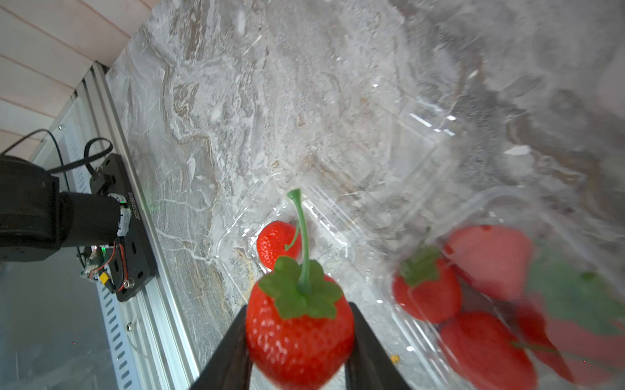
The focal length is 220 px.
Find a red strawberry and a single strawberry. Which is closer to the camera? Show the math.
Red strawberry: at (299, 331), depth: about 6.6 cm
Single strawberry: at (275, 241), depth: about 17.8 cm
Comparison: 6.6 < 17.8
Closer to the camera: red strawberry
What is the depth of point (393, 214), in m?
0.17
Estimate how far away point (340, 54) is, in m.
0.21
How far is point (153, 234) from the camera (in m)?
0.28
